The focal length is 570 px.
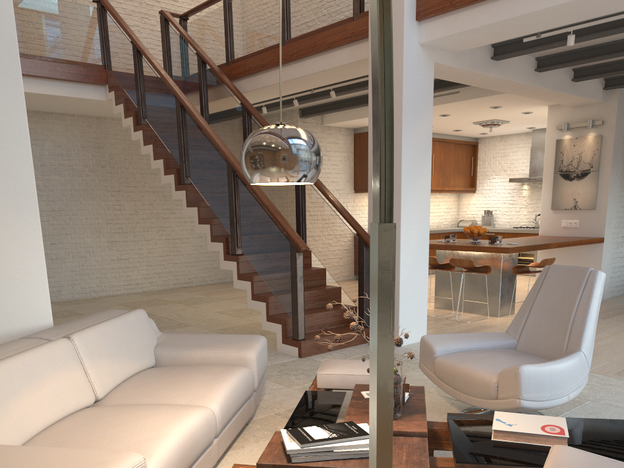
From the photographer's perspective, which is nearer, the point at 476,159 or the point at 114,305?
the point at 114,305

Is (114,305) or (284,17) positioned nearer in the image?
(284,17)

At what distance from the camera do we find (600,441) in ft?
8.09

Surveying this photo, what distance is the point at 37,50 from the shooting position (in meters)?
7.79

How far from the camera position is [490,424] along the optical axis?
8.84 feet

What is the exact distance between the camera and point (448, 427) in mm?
2753

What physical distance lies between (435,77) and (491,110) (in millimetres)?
3146

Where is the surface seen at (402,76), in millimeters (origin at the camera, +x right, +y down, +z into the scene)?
(837, -1414, 5641)

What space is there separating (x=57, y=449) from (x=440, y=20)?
4.85 metres

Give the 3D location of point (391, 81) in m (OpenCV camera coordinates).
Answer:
(0.06, -0.12, 0.49)

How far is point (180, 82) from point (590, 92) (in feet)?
18.3

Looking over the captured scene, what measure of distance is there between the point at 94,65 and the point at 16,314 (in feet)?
18.2

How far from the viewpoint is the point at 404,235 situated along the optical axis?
574 centimetres

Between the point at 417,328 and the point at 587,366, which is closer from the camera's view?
the point at 587,366

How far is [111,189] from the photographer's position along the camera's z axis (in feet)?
32.2

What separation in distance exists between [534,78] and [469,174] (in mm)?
5965

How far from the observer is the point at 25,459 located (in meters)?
2.04

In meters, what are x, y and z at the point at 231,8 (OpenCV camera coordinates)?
(-1.03, -2.85, 8.13)

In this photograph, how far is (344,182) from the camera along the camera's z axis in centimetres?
1109

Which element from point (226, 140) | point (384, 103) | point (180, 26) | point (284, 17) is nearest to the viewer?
point (384, 103)

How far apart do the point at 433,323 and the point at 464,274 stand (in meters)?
1.03

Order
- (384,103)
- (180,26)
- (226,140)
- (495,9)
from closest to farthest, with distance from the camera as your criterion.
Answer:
1. (384,103)
2. (495,9)
3. (226,140)
4. (180,26)

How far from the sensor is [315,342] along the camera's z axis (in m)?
5.48
